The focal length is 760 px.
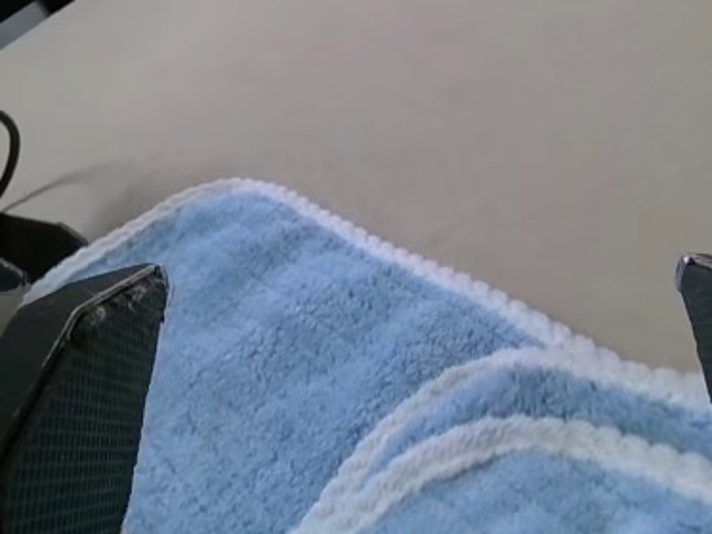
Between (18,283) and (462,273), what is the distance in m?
0.177

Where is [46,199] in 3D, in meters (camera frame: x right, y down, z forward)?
(-0.159, -0.035, 0.384)

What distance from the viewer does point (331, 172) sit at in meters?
0.277

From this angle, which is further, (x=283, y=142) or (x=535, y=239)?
(x=283, y=142)

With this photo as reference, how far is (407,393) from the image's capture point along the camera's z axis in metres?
0.179

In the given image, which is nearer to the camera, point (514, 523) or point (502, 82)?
point (514, 523)

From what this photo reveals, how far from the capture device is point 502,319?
18.1cm

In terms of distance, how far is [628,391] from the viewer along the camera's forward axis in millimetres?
151

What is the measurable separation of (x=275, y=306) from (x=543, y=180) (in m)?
0.087

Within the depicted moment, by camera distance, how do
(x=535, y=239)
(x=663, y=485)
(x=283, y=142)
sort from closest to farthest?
(x=663, y=485) → (x=535, y=239) → (x=283, y=142)

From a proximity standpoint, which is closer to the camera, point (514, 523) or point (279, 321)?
point (514, 523)

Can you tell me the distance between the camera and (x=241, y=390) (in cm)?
20.9

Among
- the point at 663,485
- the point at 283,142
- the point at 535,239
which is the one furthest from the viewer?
the point at 283,142

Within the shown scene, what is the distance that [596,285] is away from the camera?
0.605 feet

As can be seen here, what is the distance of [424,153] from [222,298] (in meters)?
0.084

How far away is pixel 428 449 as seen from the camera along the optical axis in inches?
6.47

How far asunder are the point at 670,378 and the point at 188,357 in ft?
0.454

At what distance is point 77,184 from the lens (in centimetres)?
38.0

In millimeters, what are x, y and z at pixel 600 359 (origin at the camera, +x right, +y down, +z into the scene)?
(52, 20, 160)

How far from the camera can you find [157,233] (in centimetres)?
28.6

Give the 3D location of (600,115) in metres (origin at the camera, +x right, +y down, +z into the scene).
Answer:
(0.075, -0.046, 0.228)

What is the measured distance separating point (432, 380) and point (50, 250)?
0.200 metres

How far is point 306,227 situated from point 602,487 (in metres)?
0.132
